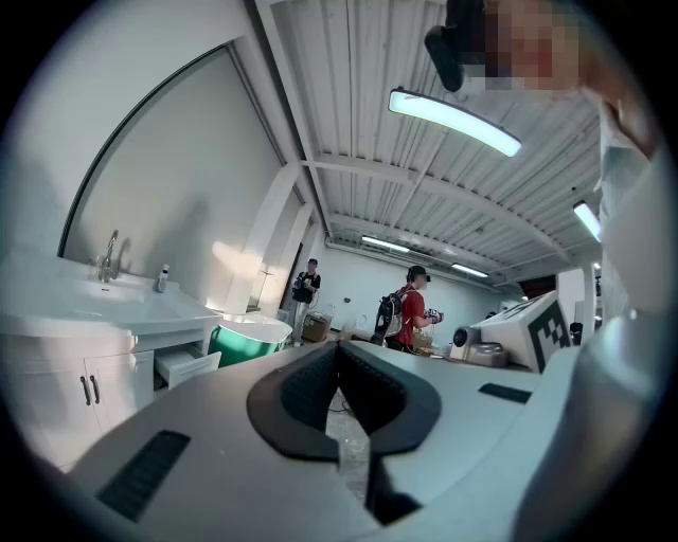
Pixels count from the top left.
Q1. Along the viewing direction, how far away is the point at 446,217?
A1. The point at 446,217 sits 2.41 metres from the camera.

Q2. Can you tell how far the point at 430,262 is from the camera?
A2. Relative to the camera, the point at 430,262 sits at a depth of 3.87 metres.

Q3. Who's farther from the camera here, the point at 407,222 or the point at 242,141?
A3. Of the point at 407,222 and the point at 242,141, the one sitting further away is the point at 407,222.

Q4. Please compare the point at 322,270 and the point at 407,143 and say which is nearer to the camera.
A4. Of the point at 322,270 and the point at 407,143, nearest the camera position is the point at 407,143.

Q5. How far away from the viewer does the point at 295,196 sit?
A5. The point at 295,196 sits 2.51 metres from the camera.

